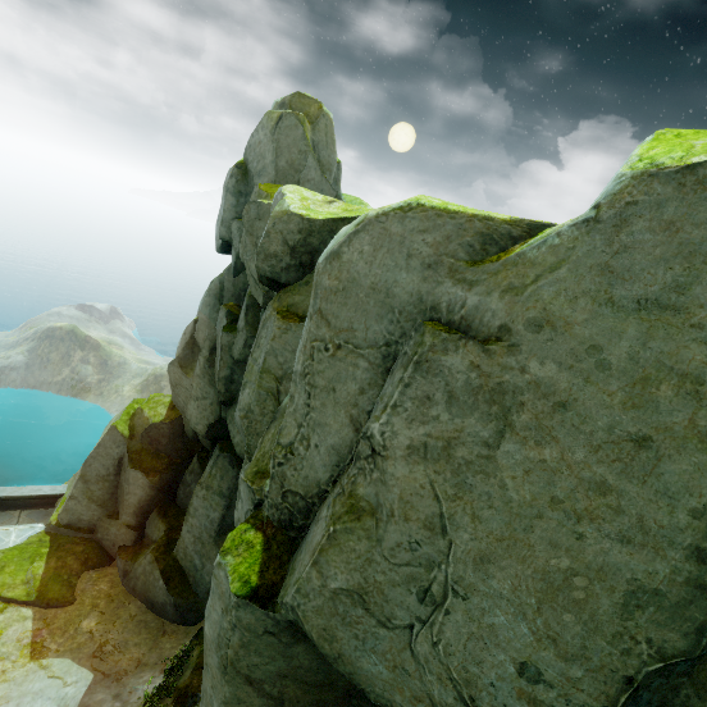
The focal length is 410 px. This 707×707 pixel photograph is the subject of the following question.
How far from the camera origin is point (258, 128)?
14065 millimetres

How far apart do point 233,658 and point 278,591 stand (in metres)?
1.01

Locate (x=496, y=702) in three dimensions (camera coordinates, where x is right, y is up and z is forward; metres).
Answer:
(1.07, -2.64, 3.20)

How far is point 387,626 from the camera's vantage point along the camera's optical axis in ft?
12.0

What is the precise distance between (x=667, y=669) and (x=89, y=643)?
17.9 metres

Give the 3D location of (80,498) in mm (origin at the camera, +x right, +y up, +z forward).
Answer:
(-12202, -6451, 17647)

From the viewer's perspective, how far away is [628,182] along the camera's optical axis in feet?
10.1

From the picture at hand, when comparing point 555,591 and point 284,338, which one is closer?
point 555,591

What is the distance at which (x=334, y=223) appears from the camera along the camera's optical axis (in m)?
8.21

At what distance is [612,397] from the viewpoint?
3017 millimetres

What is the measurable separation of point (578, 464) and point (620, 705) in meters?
1.64

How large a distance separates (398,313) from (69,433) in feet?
171

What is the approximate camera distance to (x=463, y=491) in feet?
11.1

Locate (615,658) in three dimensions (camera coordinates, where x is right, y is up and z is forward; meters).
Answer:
(1.80, -2.11, 2.97)

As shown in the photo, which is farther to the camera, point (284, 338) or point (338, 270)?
point (284, 338)

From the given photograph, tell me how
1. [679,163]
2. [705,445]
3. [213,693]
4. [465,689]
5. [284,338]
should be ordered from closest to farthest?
1. [705,445]
2. [679,163]
3. [465,689]
4. [213,693]
5. [284,338]

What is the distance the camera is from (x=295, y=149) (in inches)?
538

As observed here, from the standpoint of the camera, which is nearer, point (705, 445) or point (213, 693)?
point (705, 445)

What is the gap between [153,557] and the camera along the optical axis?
53.3 feet

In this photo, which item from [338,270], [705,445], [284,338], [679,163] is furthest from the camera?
[284,338]

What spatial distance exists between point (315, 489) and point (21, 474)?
4918 cm

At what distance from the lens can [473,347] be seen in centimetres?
337

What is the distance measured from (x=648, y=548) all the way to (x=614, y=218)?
2302mm
